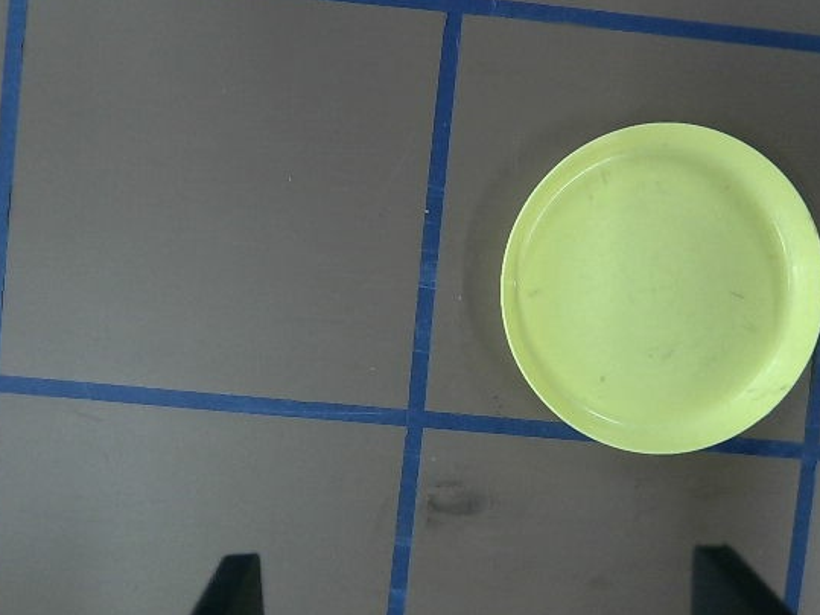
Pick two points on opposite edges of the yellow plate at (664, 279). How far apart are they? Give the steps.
Physical span ≈ 18.4 cm
Opposite edges: (663, 124), (663, 452)
Apparent span = 452 - 124 = 328 px
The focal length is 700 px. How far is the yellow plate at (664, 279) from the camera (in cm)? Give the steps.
Distance = focal length × physical span / apparent span = 700 × 18.4 / 328 = 39.3 cm
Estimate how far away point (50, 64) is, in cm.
38.8
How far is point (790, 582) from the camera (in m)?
0.421
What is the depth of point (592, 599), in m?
0.417
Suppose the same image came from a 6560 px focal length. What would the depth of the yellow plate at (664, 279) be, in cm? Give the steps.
Distance = focal length × physical span / apparent span = 6560 × 18.4 / 328 = 368.0 cm
